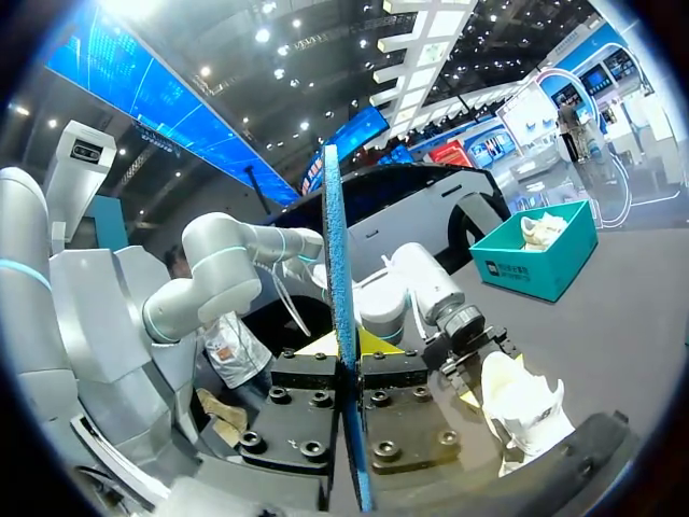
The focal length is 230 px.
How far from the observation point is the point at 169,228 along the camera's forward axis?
17.134 ft

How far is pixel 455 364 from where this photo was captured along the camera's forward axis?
0.317 metres

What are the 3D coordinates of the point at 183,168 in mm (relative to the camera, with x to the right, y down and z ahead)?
(-4586, -2192, 4809)

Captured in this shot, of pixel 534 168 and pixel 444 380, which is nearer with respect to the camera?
pixel 444 380

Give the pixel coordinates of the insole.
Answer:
(342, 270)

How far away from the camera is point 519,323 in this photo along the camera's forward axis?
1.353ft

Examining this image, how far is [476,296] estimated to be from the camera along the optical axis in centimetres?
67.2

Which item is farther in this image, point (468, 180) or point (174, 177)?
point (174, 177)

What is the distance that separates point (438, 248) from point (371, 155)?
474.7 centimetres

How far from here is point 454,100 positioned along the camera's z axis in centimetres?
634.6

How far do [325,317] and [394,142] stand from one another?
20.871 ft

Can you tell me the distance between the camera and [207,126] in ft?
14.078

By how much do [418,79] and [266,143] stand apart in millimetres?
5097

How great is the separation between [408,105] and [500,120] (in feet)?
10.467

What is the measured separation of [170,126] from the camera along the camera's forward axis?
3.675 metres

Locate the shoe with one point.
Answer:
(521, 404)

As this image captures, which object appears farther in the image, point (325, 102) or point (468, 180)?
point (325, 102)

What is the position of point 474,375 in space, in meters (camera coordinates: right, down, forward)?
(0.201, 0.205, 0.285)

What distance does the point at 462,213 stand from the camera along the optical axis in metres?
2.636
